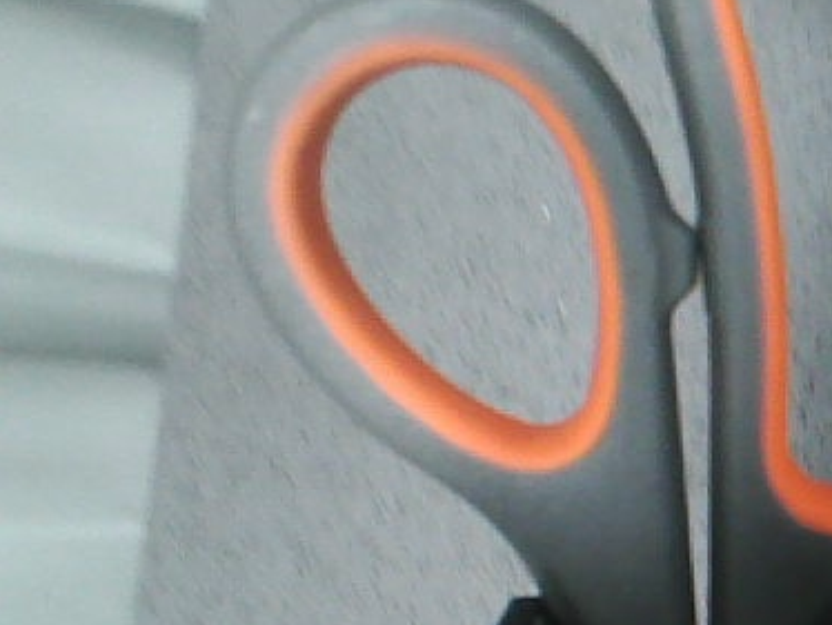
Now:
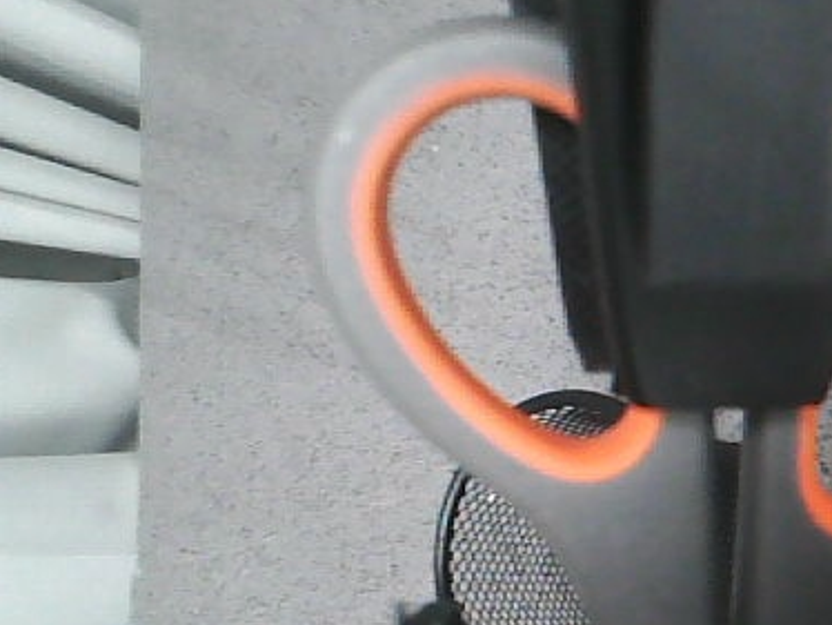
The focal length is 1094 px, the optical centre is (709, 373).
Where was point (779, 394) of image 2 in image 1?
moved
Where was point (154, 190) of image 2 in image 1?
out of view
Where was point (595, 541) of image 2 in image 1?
moved
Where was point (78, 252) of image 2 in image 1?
out of view
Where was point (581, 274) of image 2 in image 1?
moved
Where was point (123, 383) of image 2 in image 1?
out of view
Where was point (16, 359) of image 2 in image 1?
out of view
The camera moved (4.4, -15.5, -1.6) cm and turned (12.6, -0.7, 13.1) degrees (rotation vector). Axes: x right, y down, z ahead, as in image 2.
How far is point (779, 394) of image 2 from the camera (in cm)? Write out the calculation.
In image 1: it moved, so can't triangulate
Depth ~ 11.7 cm
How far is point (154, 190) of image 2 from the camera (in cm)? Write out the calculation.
In image 1: out of view, so can't triangulate
Depth ~ 60.0 cm
